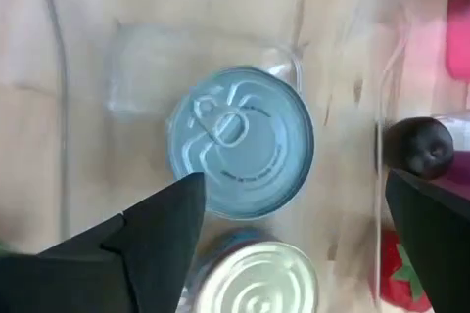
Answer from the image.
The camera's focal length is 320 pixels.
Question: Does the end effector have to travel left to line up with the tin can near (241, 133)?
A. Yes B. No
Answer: A

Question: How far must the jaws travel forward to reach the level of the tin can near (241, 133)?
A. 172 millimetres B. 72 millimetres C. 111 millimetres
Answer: B

